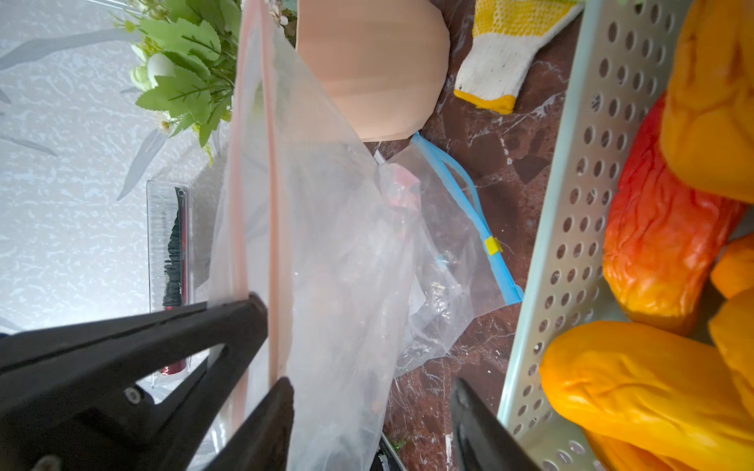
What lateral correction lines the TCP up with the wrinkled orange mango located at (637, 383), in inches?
right by 5.0 in
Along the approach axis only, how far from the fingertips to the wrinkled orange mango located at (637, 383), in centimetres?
2.1 cm
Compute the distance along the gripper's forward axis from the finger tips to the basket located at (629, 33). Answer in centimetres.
10.1 cm
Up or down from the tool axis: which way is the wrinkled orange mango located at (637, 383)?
down
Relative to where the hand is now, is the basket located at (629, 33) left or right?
right
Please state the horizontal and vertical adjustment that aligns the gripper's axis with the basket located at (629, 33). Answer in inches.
right by 5.2 in; up by 4.5 in
